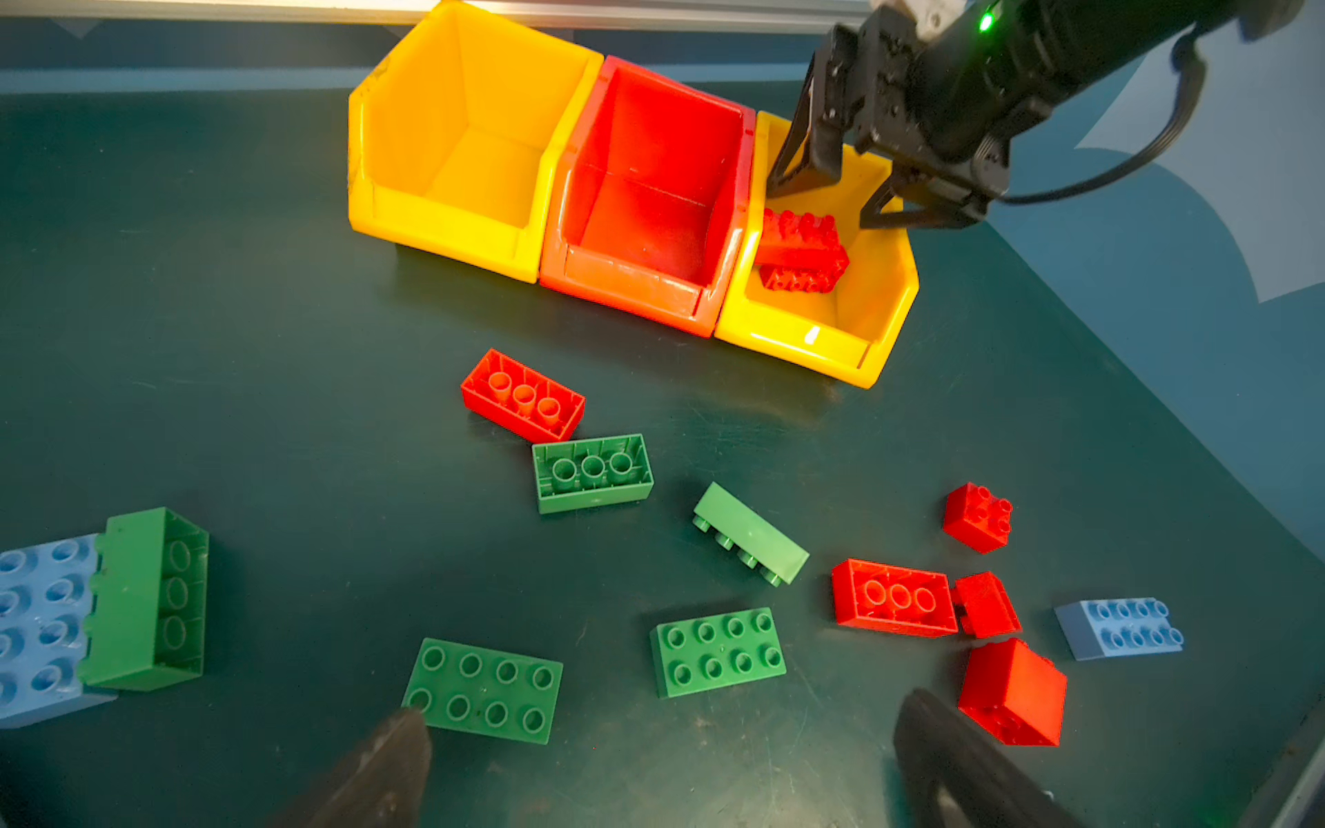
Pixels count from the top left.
(1) If you cropped inward from the right edge of this photo, which would be cut off first, the green brick @ (x=480, y=691) or the blue brick @ (x=1111, y=628)?
Solution: The blue brick.
(2) If this photo were rotated 90 degrees clockwise, would the blue brick @ (x=1111, y=628) end up nearer the top or bottom?
Solution: Bottom.
